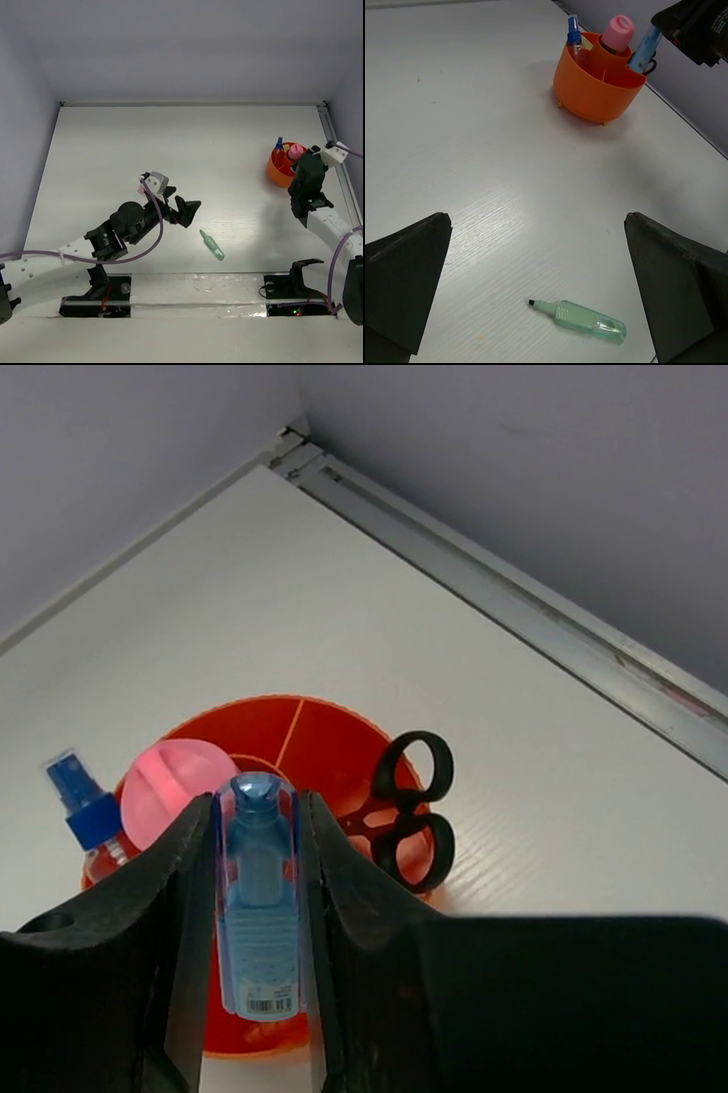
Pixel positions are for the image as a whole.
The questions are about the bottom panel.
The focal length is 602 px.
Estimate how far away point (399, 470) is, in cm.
47.7
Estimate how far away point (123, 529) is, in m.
0.53
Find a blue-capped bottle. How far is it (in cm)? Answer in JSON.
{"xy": [81, 794], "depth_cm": 23.9}
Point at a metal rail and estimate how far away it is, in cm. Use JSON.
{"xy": [536, 607], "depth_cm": 38.0}
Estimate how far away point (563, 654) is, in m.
0.35
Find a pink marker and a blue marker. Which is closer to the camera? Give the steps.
Pink marker: pixel (168, 789), depth ≈ 18.4 cm
Blue marker: pixel (257, 912), depth ≈ 15.3 cm
Compare the depths: 15.3 < 18.4
Closer to the camera: blue marker
